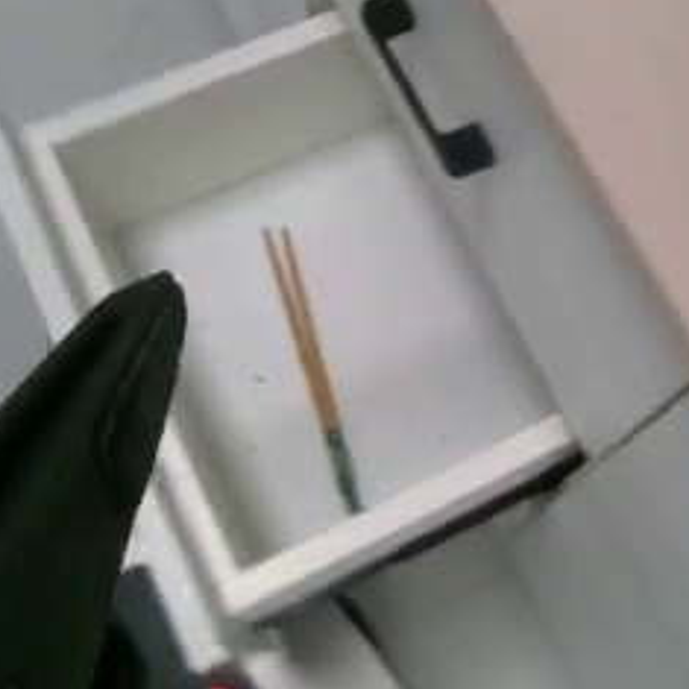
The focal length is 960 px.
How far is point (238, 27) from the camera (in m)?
0.975
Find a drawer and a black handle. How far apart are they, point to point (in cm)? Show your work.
Drawer: pixel (247, 142), depth: about 68.6 cm
Black handle: pixel (464, 148), depth: about 43.6 cm
Offset across the image: about 16.8 cm
Depth offset = 68.6 - 43.6 = 25.0 cm
Straight-line distance = sqrt(offset across the image^2 + depth offset^2) = sqrt(16.8^2 + 25.0^2) = 30.1 cm
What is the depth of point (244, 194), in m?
0.723
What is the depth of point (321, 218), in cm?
72.2
